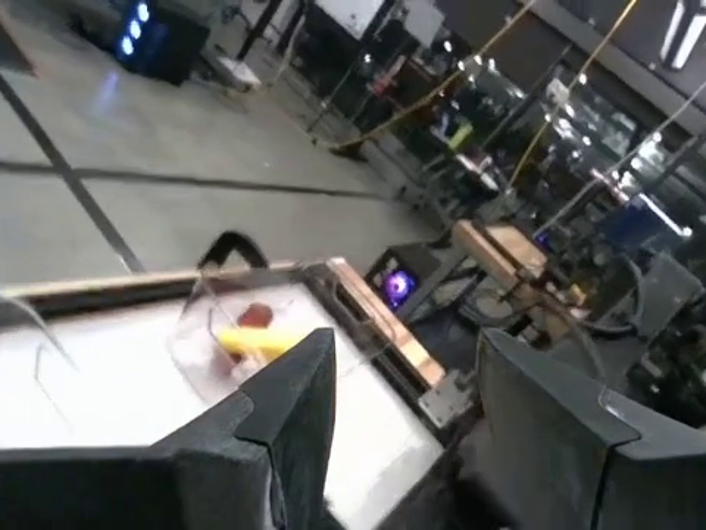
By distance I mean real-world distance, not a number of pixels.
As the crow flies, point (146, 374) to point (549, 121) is 4.50 m.
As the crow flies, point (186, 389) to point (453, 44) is 4.63 m.
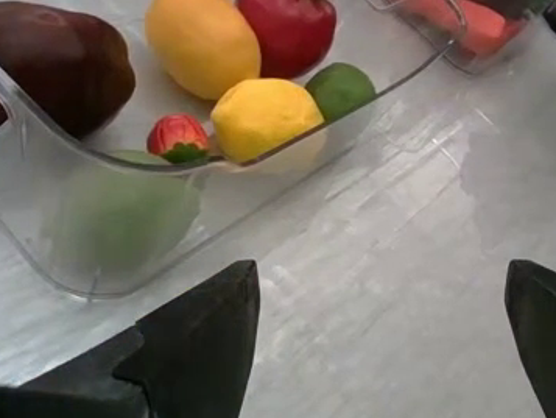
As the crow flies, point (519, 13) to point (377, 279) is 0.33 m.
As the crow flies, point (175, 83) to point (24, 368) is 0.18 m.
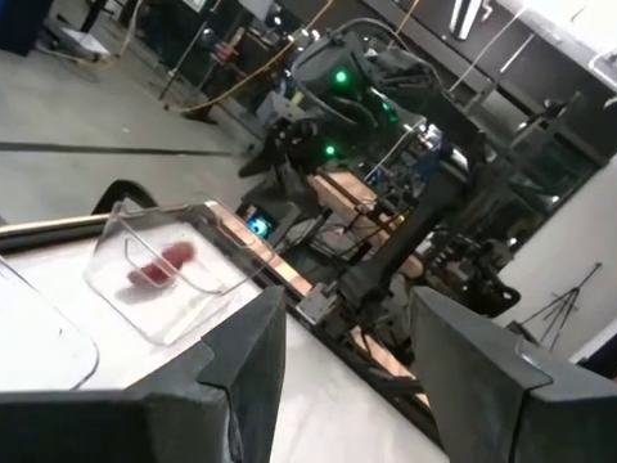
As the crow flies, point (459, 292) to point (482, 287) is 0.45 m.
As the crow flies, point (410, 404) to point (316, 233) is 2.53 m.
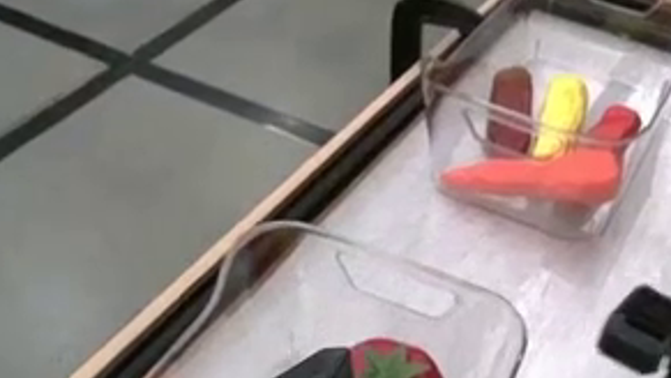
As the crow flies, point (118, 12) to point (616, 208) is 2.31 m.
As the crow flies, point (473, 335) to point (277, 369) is 0.13 m.
